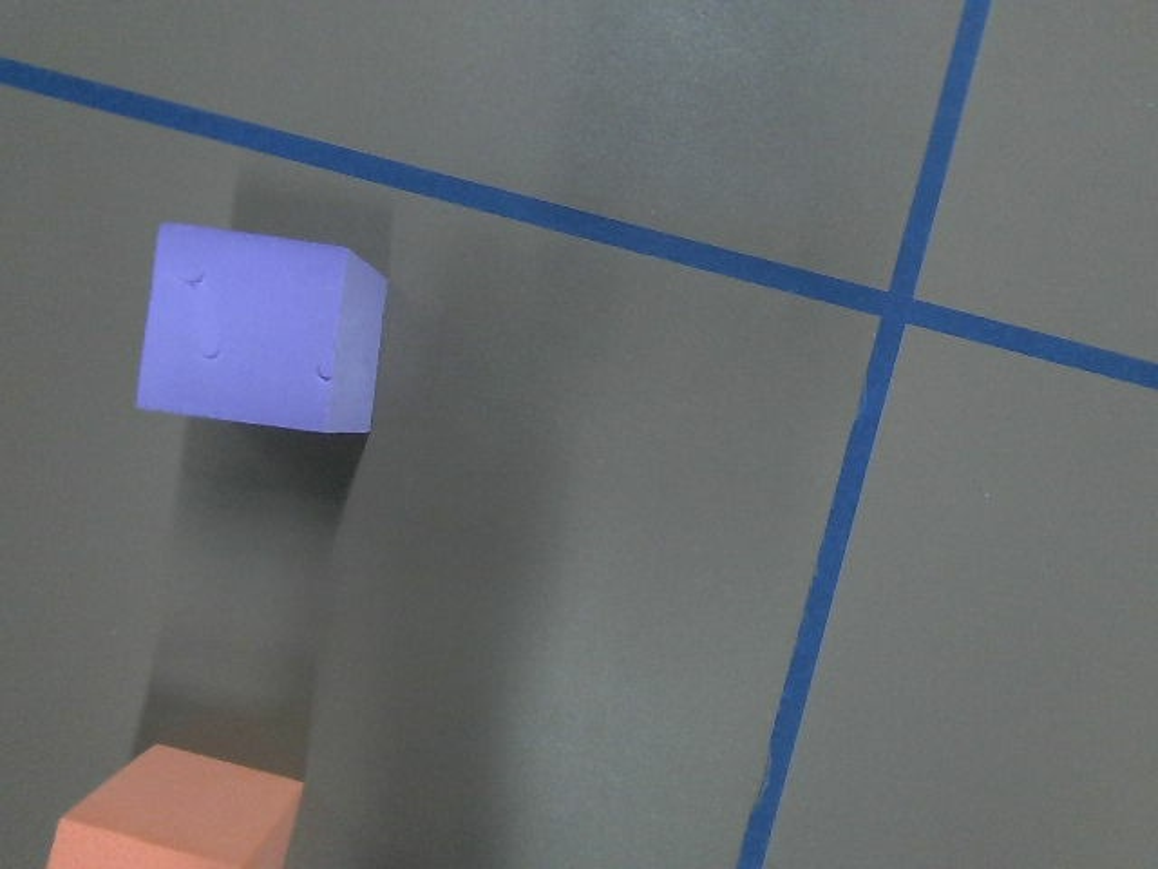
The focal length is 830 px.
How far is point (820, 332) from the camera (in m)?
0.33
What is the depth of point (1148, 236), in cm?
33.3
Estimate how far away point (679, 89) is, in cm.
32.9
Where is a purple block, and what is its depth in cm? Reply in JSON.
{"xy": [263, 334], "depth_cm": 26.8}
